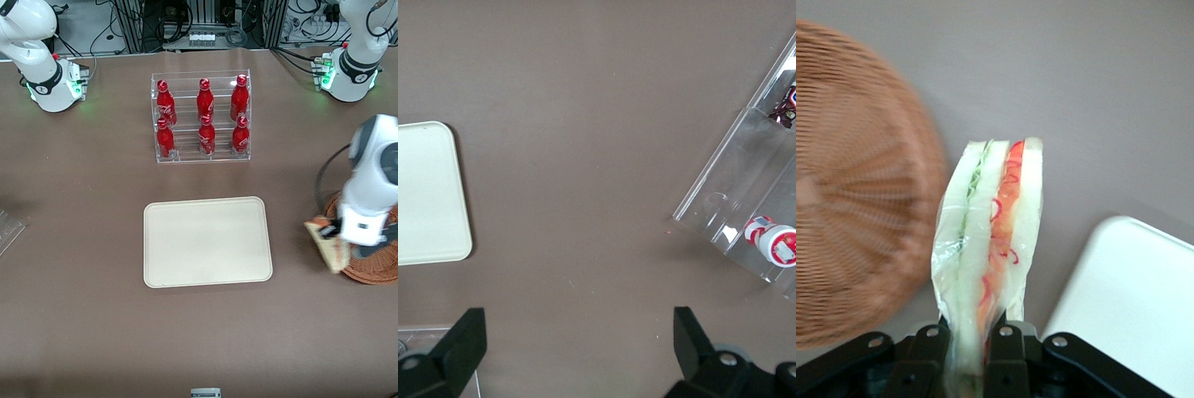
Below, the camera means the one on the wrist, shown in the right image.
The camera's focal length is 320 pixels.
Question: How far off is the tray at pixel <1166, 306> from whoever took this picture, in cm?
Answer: About 35.0 centimetres.

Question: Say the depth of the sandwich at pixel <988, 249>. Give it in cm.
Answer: About 14.0 centimetres.

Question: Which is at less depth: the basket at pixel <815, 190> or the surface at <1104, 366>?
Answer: The surface at <1104, 366>.

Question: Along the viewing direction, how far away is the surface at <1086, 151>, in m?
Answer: About 0.334 metres.

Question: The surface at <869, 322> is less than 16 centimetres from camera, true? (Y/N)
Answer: N.

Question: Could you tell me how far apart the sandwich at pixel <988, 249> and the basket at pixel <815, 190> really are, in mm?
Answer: About 257 millimetres.

